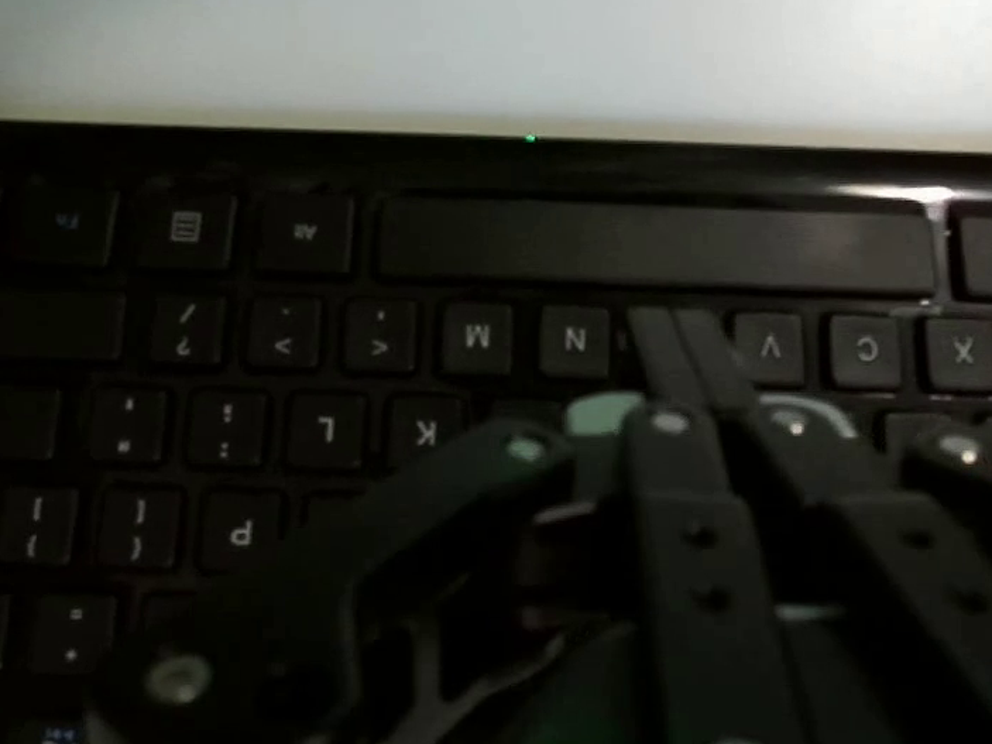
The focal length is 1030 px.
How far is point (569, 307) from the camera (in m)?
0.204
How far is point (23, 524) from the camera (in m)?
0.193
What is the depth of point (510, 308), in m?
0.205
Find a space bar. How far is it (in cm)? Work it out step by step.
Pixel: (658, 243)
Opposite edges: (379, 236), (931, 255)
Size in pixels = √((931 - 379)² + (255 - 236)²) = 552 px
Physical size ≈ 11.0 cm
Depth = focal length · physical size / size in pixels = 1030 · 11.0 / 552 = 20.5 cm
